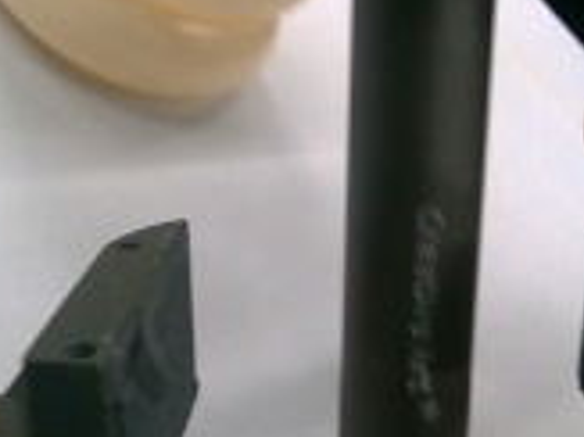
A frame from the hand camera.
Q1. Check: pixel (77, 37) nearer than 420 millimeters to camera?
A1. yes

Q2. What's the depth to pixel (385, 263), in mm? Number only.
A2. 105

Q3. If I'm looking through this camera, how far away is pixel (582, 216), in mm? Number only.
A3. 378

Q4. Determine whether pixel (62, 231) or pixel (266, 162) is closer to the camera.
A4. pixel (62, 231)

Q5. Of pixel (392, 395) and pixel (249, 155), which has the smaller depth?
A5. pixel (392, 395)

Q6. Distance between pixel (385, 263) and pixel (62, 231) please
Answer in mm. Number only.
A6. 120

